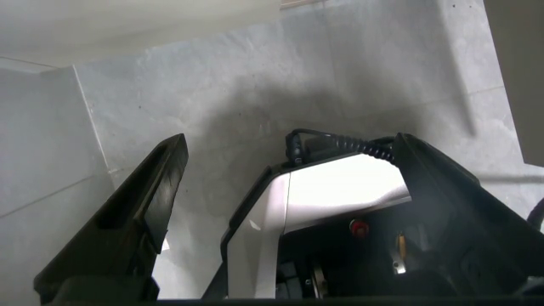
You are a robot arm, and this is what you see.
Could you figure out which of point [393, 178] and point [130, 156] is farther away?

point [130, 156]

When you look at this photo, can you tell me which of the two, point [291, 291] or the tiled floor at [254, 76], is positioned farther away from the camera that took it?

tiled floor at [254, 76]

i need the depth for point [266, 144]
Measure in centimetres. A rough figure will do. Number only.

65

Point [371, 237] and point [306, 43]: which one is nearer to the camera?

point [371, 237]

What's the distance to point [533, 145] from the camera position? Measure in centimetres. A rough figure will do. Number only.

54

Distance of point [266, 144] relative to the tiled floor at [254, 76]? Measure in centimetres. A rough figure will do. Number only.

16

